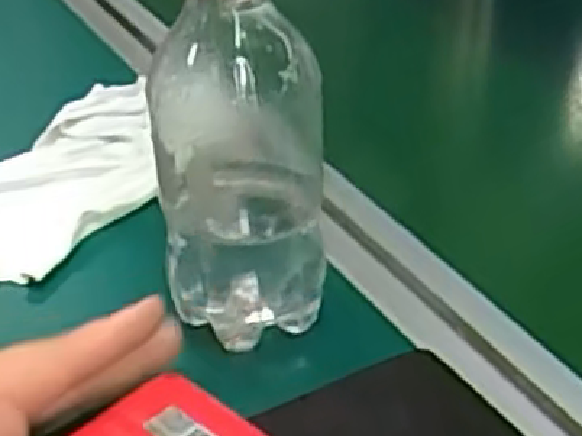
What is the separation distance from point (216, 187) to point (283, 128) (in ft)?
0.13

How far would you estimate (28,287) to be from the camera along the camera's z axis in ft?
1.49

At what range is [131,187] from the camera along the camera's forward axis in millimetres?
505

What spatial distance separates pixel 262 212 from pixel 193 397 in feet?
0.37

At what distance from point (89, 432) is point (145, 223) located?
180mm

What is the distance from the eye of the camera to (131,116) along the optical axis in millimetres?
566

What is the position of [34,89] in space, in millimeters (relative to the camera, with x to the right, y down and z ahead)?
(-199, -100, 811)

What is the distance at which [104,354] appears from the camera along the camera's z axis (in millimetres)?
350

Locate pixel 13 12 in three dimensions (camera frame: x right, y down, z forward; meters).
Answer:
(-0.205, -0.152, 0.778)

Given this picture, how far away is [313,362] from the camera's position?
0.41 meters

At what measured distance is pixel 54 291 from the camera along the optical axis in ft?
1.50

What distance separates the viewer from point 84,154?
0.54m

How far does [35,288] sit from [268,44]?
16.5cm

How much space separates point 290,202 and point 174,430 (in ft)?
0.42

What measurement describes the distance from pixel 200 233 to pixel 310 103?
0.07 meters

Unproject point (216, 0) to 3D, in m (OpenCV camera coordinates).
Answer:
(-0.025, -0.072, 0.357)

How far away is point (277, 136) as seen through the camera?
0.40m

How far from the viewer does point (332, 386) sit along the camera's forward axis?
383 millimetres
